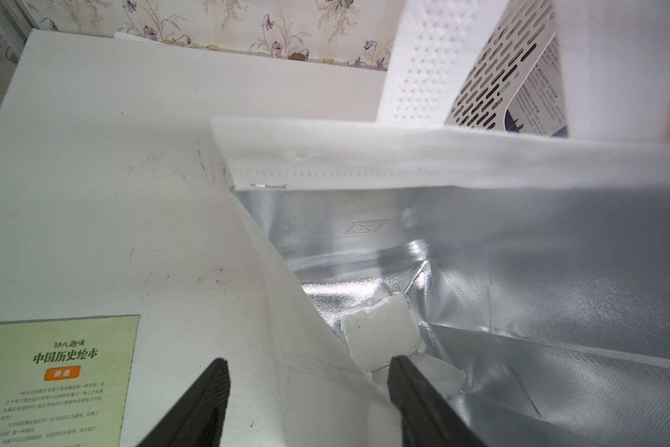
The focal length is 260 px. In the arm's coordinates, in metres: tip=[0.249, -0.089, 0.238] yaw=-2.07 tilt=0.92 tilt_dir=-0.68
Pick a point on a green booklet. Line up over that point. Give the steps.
Green booklet: pixel (42, 376)
Where the gripper would land: (265, 356)
Gap right in the picture ≈ -0.219 m
Gap up in the picture ≈ -0.017 m
Picture right, in the arm's axes = (cos(yaw), sin(yaw)) = (cos(-2.07), sin(-2.07)) = (-0.479, -0.878)
Picture up, in the arm's axes = (-sin(yaw), cos(yaw)) = (0.878, -0.479)
Move = gap right × picture right + gap up × picture up = -0.219 × (-0.479, -0.878) + (-0.017) × (0.878, -0.479) = (0.090, 0.200) m
Target = tip + move = (0.249, -0.089) + (0.090, 0.200) = (0.339, 0.111) m
Length of the move = √(0.090² + 0.200²) = 0.219 m
Lined up before moving (within 0.02 m)? 0.219 ≥ 0.02, so no
